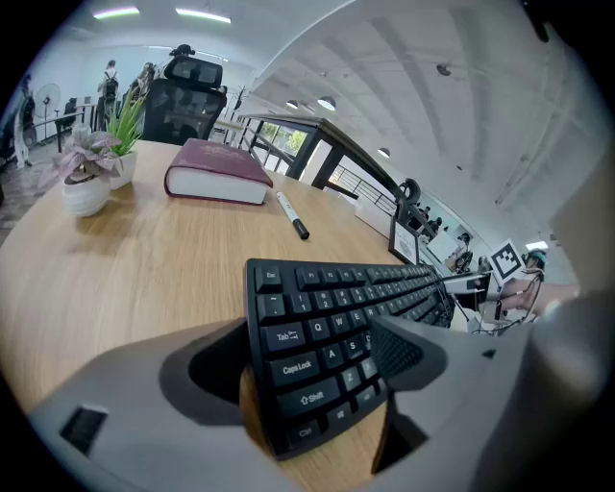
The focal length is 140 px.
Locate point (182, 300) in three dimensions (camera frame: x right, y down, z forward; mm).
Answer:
(-96, 41, 88)

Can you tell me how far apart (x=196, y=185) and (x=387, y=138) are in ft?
24.879

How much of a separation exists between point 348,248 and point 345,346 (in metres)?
0.218

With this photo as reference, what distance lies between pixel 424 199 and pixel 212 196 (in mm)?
7243

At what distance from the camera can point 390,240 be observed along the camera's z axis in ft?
1.487

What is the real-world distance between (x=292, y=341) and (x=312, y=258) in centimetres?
13.1

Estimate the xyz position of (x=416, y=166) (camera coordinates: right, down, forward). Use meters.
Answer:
(4.307, -3.138, 4.432)

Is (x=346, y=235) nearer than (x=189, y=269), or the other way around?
(x=189, y=269)

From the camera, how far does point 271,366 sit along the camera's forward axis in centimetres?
7.4

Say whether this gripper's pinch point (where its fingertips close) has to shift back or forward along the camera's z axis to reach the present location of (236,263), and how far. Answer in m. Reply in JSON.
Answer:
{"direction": "forward", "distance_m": 0.030}

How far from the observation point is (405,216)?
760 mm

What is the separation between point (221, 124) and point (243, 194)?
6.382 feet

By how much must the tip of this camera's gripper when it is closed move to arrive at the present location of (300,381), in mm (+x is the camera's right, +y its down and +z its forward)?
(-12, 34, -36)

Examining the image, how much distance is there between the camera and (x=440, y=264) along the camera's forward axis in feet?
3.908

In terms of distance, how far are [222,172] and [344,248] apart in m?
0.250

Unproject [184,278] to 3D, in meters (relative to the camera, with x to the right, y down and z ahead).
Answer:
(-0.103, 0.027, 0.101)

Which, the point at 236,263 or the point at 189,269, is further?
the point at 236,263

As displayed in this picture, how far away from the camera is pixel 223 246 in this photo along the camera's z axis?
146mm

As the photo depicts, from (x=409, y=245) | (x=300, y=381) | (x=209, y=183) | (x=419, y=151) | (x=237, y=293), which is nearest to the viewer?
(x=300, y=381)

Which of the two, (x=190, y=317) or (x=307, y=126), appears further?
(x=307, y=126)

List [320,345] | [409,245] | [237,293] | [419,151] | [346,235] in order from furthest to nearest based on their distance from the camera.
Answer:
[419,151] > [409,245] > [346,235] > [237,293] > [320,345]

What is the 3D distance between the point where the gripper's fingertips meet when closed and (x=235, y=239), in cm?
12.2

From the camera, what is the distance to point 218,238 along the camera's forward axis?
150 millimetres

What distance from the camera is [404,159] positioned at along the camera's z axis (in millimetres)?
4720

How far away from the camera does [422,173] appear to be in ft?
14.273

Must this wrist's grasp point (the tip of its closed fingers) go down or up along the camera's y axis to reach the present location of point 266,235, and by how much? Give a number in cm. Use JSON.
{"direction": "up", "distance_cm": 6.9}

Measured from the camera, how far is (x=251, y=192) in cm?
22.0
